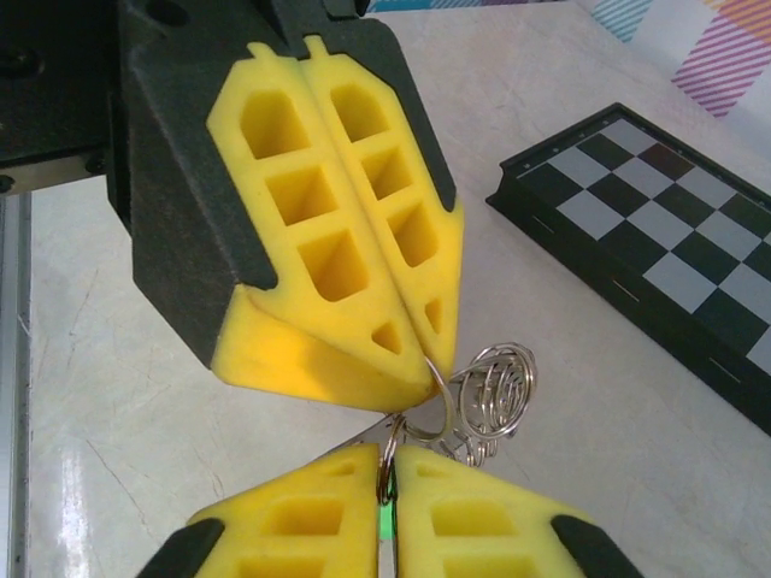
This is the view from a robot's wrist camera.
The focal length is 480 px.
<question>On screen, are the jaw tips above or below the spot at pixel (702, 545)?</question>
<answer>above</answer>
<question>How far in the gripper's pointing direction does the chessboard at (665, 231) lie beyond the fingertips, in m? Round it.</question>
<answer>0.28</answer>
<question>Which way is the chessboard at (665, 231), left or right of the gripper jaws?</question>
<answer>right</answer>
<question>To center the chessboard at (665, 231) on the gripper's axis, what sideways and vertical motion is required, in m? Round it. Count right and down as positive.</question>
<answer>0.22, 0.05</answer>
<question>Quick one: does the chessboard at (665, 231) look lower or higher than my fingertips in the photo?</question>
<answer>higher</answer>
